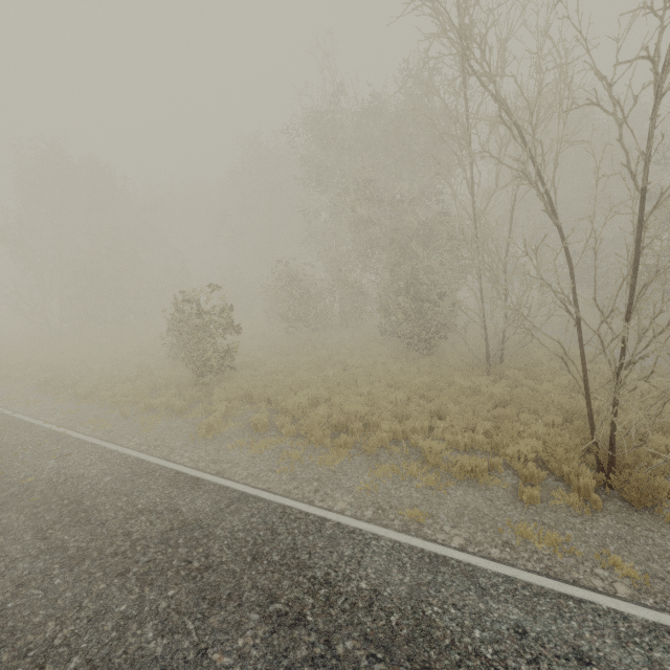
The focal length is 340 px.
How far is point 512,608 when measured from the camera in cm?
395

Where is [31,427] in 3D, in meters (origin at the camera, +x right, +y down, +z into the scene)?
(-8.60, 2.63, 9.51)

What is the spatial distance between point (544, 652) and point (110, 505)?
6.71 m

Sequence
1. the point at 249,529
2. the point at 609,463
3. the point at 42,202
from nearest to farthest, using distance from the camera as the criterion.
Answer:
the point at 249,529, the point at 609,463, the point at 42,202

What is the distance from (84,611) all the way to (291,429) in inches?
195

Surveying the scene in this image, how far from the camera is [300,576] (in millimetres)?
4453

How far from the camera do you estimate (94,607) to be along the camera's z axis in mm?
4105

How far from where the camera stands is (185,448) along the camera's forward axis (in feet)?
27.3

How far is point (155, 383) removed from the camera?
1302 centimetres

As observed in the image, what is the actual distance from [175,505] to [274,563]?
94.4 inches

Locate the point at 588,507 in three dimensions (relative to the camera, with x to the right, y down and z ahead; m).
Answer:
(4.37, 2.96, 5.77)

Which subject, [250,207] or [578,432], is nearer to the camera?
[578,432]

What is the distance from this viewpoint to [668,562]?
15.3ft

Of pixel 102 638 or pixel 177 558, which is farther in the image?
pixel 177 558

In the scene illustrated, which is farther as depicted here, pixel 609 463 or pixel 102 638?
pixel 609 463

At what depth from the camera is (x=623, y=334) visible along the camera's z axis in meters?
5.27

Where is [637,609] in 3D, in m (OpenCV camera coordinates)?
(3.53, 3.21, 3.91)

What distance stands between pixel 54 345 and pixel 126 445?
57.2 ft

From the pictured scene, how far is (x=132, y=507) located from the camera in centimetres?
594

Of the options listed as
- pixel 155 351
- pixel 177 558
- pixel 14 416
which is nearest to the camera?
pixel 177 558

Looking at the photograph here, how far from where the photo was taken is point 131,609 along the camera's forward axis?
4.06 m

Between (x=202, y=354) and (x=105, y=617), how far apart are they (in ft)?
28.6
